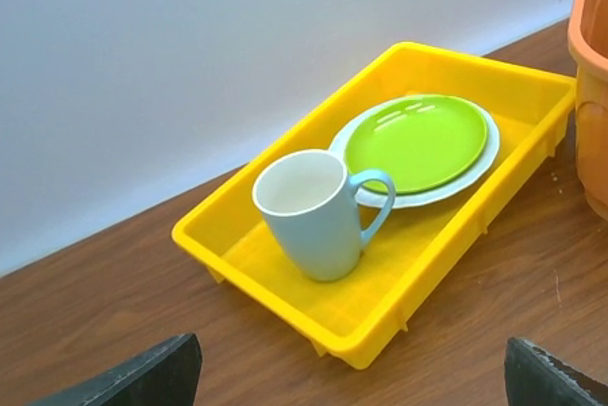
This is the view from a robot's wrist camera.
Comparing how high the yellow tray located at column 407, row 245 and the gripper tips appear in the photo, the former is higher.
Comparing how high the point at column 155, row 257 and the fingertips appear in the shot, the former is higher.
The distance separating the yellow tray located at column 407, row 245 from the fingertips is 368 mm.
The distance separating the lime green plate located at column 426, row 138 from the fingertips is 436 mm.
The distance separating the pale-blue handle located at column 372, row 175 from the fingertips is 311 mm.
